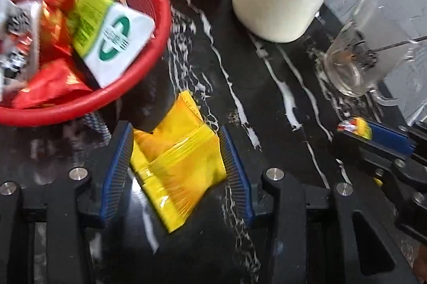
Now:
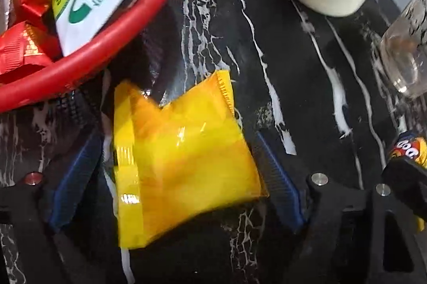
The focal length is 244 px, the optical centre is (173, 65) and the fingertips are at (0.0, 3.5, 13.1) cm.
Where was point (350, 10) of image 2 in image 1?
[295, 37]
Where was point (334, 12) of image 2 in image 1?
[282, 39]
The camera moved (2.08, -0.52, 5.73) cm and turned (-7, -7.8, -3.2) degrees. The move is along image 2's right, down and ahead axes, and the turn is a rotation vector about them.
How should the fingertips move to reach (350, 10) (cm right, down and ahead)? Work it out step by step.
Same point in image 1: (295, 37)
Lens distortion: too large to triangulate
Depth ≈ 16.7 cm
Right of the camera ≈ 15.4 cm
Down from the camera ≈ -4.8 cm
Offset = (right, down, depth) - fingertips = (15.4, -4.8, 16.7) - (0.0, 3.5, 13.1) = (15.4, -8.3, 3.6) cm
Would closing now pinch that exact spot? no
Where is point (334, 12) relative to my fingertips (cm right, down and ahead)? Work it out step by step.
Same point in image 1: (282, 39)
Lens distortion: too large to triangulate
Depth ≈ 16.9 cm
Right of the camera ≈ 13.5 cm
Down from the camera ≈ -4.5 cm
Offset = (right, down, depth) - fingertips = (13.5, -4.5, 16.9) - (0.0, 3.5, 13.1) = (13.5, -8.0, 3.8) cm
Would closing now pinch that exact spot? no
